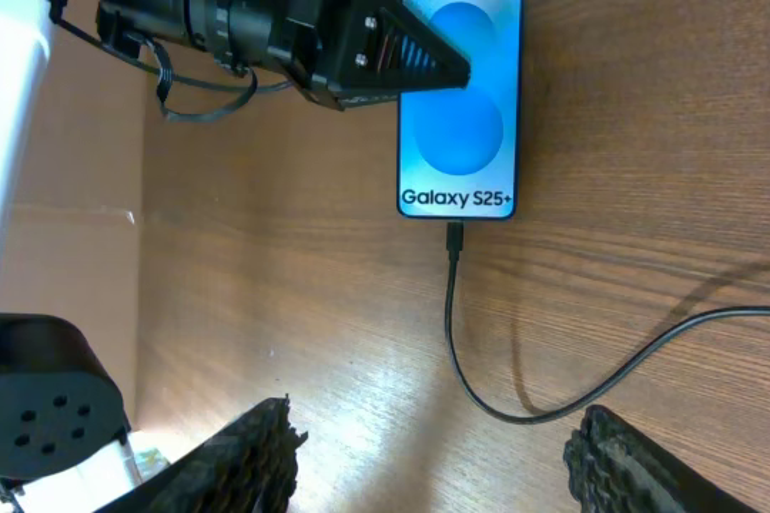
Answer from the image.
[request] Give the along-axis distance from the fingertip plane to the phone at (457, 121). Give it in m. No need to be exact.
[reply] Around 0.22 meters forward.
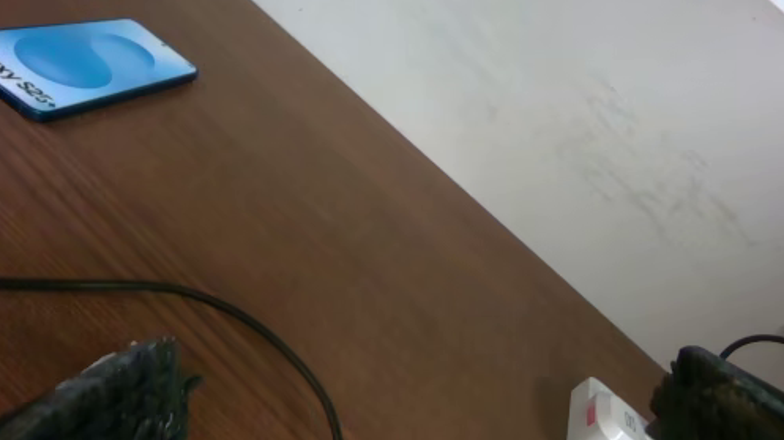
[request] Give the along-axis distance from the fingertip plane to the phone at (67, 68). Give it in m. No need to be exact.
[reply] Around 0.27 meters forward.
